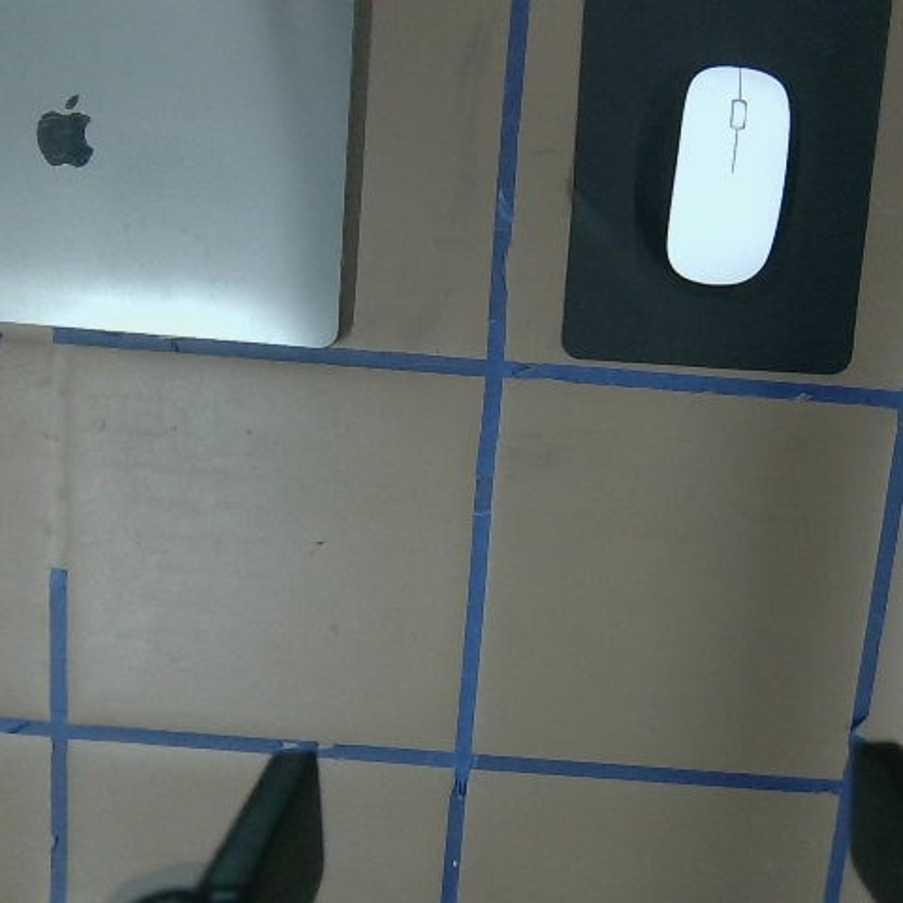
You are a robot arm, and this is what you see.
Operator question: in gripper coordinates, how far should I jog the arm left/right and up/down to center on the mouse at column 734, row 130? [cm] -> right by 10.2 centimeters, then up by 19.2 centimeters
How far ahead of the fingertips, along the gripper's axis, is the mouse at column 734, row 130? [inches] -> 12.7 inches
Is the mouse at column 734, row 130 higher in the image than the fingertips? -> yes
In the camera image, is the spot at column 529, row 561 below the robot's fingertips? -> no
